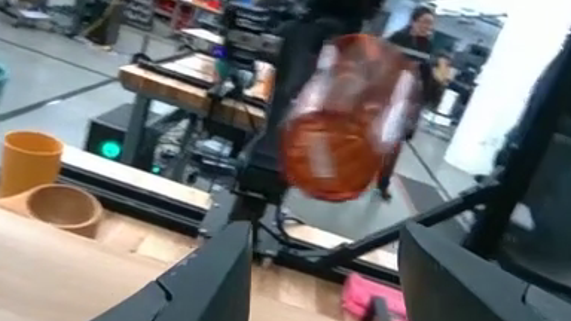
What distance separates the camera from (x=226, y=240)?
0.308 feet

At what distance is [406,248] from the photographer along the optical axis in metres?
0.098

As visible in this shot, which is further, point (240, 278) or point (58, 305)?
point (58, 305)

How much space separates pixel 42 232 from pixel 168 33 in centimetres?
542.6

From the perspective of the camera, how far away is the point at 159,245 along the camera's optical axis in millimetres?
704

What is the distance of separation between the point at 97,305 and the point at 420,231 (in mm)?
292

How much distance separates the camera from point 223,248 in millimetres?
89

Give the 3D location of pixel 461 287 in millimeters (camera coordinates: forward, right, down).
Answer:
(75, 28, 20)

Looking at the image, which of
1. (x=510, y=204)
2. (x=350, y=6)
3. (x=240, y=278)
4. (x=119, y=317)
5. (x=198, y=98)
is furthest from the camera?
(x=198, y=98)

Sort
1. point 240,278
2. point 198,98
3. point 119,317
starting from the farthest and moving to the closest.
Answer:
1. point 198,98
2. point 240,278
3. point 119,317

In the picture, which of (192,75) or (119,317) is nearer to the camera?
(119,317)

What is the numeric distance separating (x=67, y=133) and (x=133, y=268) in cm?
322.1

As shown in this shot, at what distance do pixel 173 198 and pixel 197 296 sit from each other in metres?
0.786

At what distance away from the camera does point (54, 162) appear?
0.643 meters

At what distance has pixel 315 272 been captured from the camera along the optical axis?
0.766 metres

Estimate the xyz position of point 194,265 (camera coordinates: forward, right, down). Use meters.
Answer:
(0.081, -0.015, 0.018)

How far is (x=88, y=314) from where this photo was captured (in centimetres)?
31.8

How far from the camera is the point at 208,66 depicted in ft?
7.480

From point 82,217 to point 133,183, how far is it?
0.731ft

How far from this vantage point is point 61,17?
544.4cm

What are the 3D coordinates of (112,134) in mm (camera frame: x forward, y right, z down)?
(2201, -789, -118)

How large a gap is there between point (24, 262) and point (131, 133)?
164.0cm

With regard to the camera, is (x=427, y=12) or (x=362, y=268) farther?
(x=362, y=268)
